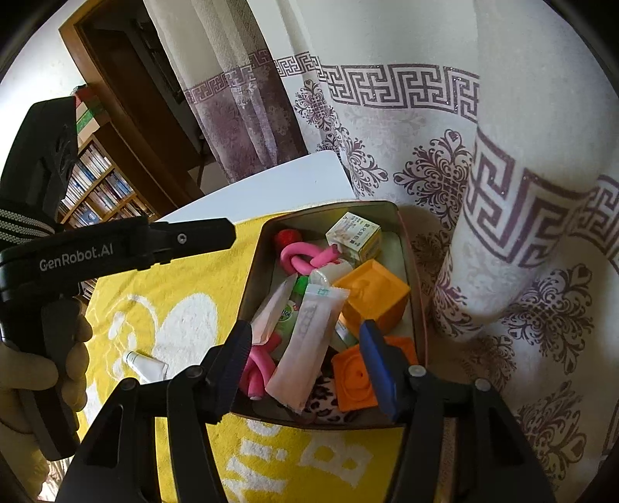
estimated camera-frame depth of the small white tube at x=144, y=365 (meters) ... 0.290
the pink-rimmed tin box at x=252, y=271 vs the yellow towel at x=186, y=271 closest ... pink-rimmed tin box
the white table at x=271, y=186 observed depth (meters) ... 0.473
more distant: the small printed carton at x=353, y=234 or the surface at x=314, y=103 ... surface at x=314, y=103
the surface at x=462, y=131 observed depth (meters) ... 0.161
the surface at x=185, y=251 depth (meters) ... 0.114
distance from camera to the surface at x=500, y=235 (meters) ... 0.075
